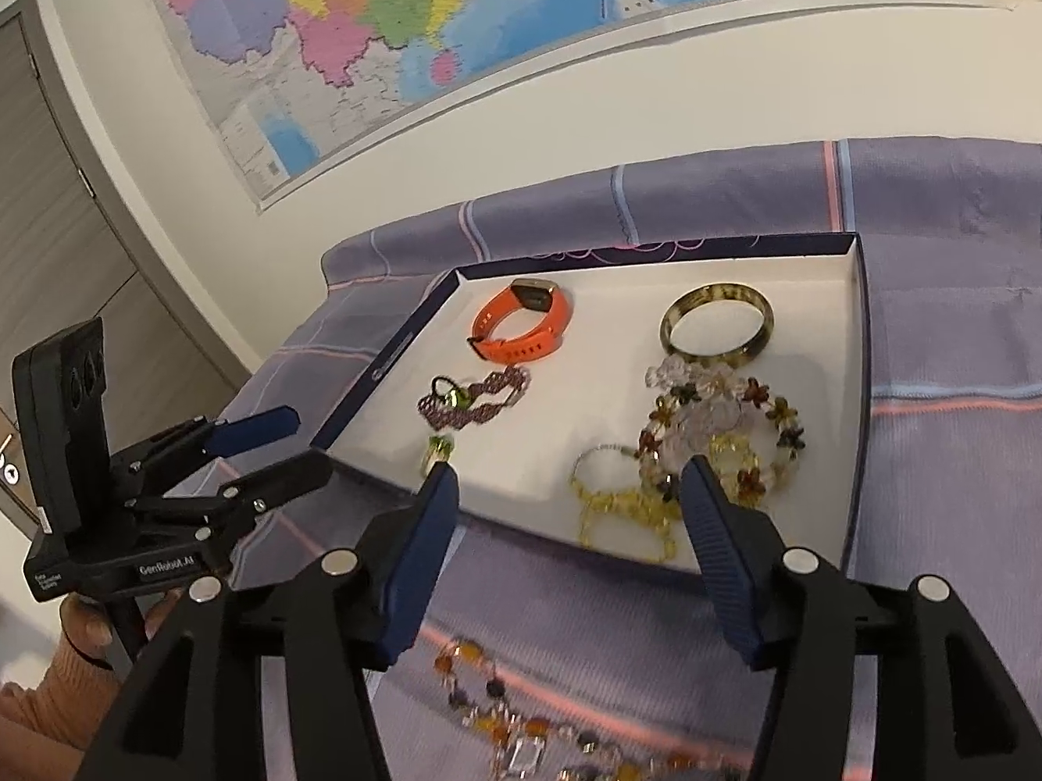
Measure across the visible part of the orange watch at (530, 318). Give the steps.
Actual size ≈ 6.5 cm
Opposite edges: (483, 359), (562, 291)
Size in the image = √((562 - 483)² + (359 - 291)²) = 104 px
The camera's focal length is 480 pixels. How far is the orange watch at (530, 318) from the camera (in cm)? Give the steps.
Depth = focal length × actual size / size in the image = 480 × 6.5 / 104 = 30.0 cm
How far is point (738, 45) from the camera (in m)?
0.256
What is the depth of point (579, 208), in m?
0.384
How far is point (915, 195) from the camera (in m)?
0.243
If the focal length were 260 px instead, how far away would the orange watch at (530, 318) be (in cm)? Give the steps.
Depth = focal length × actual size / size in the image = 260 × 6.5 / 104 = 16.2 cm
